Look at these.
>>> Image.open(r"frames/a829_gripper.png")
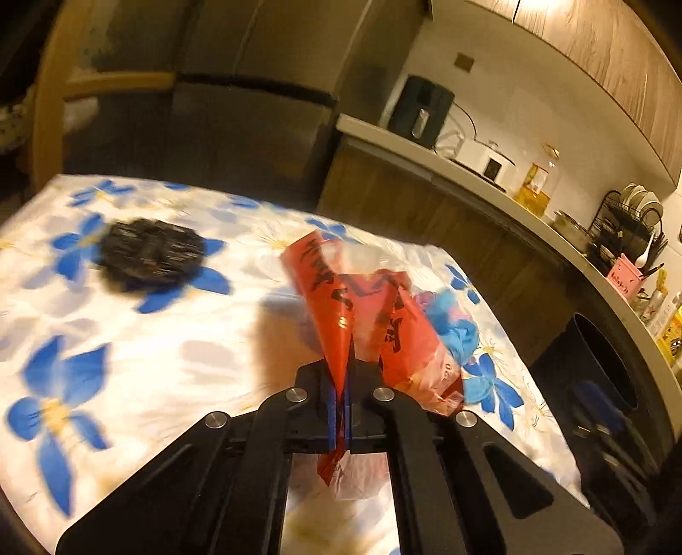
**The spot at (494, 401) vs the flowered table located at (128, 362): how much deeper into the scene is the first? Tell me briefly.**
by 8.9 cm

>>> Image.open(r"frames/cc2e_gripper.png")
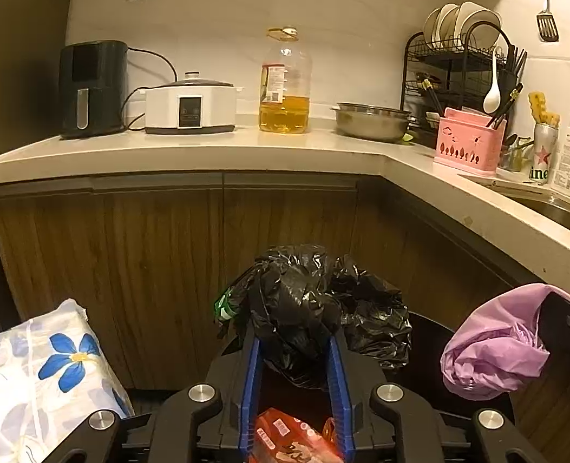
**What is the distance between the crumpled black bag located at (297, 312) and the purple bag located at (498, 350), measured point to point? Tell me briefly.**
Approximately 8.8 cm.

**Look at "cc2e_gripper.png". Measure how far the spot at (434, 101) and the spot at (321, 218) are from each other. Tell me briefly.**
It's about 40.2 cm.

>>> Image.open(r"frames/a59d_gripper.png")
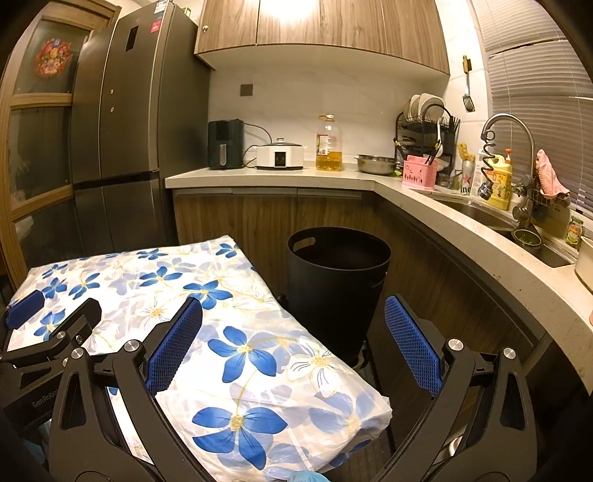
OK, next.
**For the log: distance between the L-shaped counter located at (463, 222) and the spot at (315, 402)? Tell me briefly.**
Straight line: 42.7 cm.

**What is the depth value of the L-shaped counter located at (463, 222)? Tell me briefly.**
Depth: 37.1 cm.

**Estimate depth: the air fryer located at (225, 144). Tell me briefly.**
Approximately 116.1 cm.

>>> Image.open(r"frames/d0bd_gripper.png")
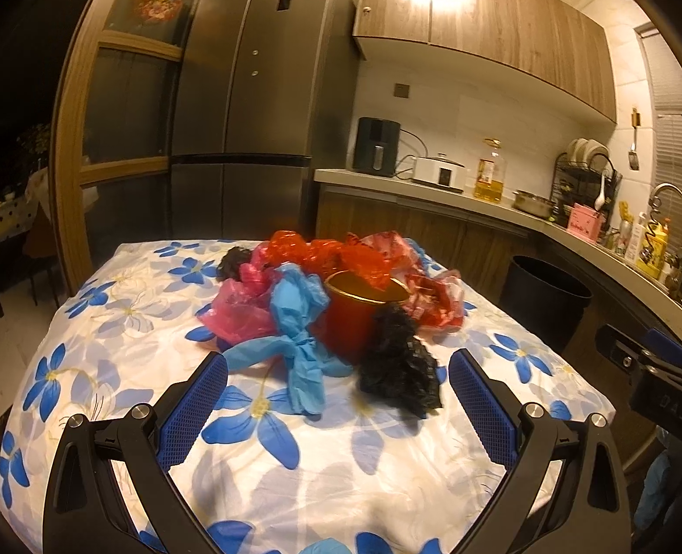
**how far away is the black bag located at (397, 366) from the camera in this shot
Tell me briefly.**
Somewhere near 22.8 cm.

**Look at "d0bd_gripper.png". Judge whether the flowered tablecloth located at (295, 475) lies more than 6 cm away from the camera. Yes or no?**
Yes.

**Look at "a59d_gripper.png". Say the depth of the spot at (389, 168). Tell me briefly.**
About 121.0 cm.

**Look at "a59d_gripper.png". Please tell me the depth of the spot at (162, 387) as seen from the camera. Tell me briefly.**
Its depth is about 6.3 cm.

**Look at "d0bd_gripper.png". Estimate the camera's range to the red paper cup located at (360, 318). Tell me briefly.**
It's about 23.3 cm away.

